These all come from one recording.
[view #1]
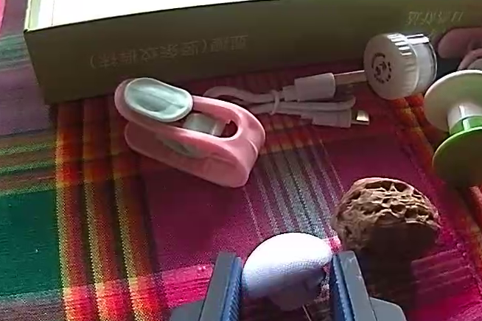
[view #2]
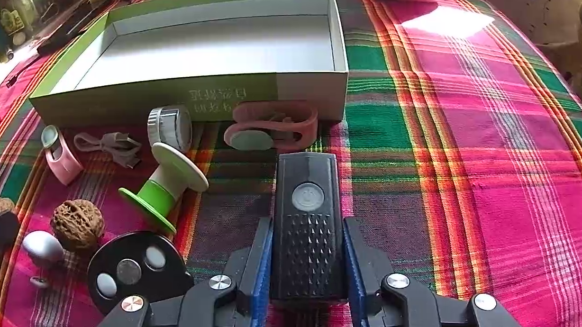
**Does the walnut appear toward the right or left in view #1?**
right

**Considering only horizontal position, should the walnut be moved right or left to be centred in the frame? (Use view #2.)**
right

